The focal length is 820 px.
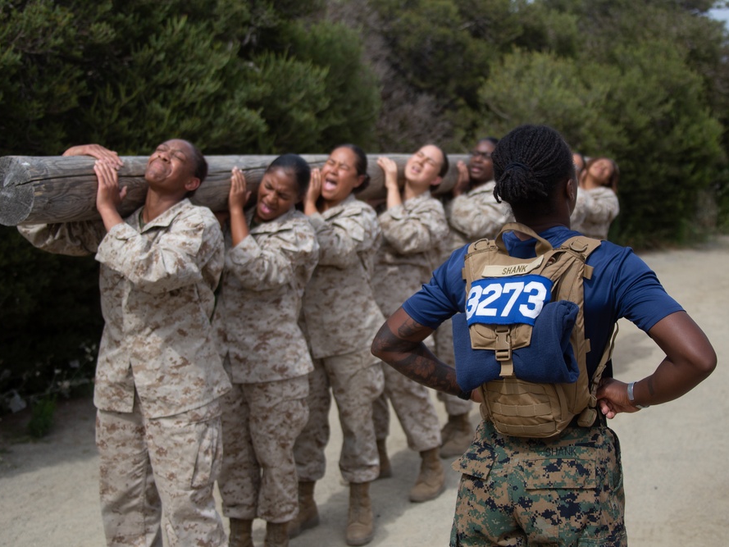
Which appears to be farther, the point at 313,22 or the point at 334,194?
the point at 313,22

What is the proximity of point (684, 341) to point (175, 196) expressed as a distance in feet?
8.61

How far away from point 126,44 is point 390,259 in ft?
10.0

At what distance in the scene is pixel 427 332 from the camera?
286 cm

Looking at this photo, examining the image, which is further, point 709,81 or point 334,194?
point 709,81

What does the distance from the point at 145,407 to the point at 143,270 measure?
698 millimetres

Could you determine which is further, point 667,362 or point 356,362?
point 356,362

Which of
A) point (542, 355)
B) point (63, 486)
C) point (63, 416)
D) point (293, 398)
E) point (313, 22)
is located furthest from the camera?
point (313, 22)

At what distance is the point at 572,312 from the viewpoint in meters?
2.35

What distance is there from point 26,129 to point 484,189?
362 centimetres

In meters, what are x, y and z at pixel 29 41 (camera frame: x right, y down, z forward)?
(-2.50, -1.73, 6.08)

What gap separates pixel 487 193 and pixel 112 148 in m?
3.14

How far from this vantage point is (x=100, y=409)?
391 cm

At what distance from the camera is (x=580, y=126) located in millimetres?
14318

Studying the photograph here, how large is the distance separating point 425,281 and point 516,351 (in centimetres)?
373

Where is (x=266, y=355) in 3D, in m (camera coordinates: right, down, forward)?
(-0.53, 0.44, 4.43)

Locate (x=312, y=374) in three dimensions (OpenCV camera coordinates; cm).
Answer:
(-33, 63, 515)

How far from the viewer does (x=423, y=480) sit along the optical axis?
18.4 feet

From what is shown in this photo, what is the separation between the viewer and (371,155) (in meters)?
6.36

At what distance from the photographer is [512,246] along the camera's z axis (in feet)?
8.49

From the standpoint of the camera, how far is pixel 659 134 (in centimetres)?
1623

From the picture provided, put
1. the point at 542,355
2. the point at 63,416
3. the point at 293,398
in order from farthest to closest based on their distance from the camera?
the point at 63,416 → the point at 293,398 → the point at 542,355

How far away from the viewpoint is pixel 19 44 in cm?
605
